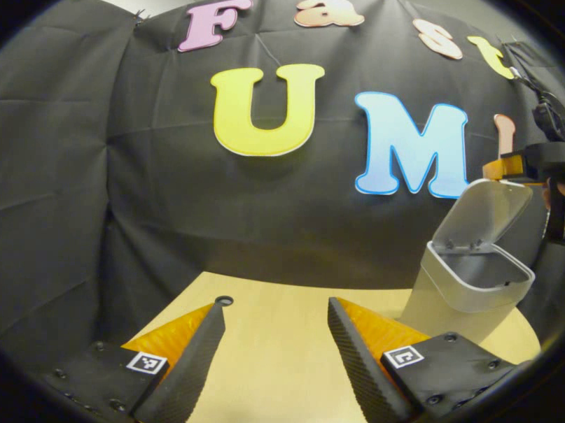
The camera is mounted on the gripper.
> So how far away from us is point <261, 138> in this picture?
60.1 cm
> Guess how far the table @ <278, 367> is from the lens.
37.5 cm
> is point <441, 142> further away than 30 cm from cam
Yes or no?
yes
